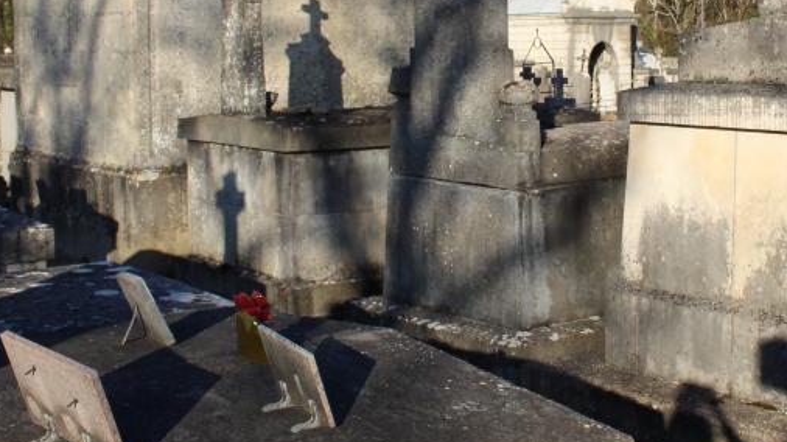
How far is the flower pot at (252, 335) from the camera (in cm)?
264.1
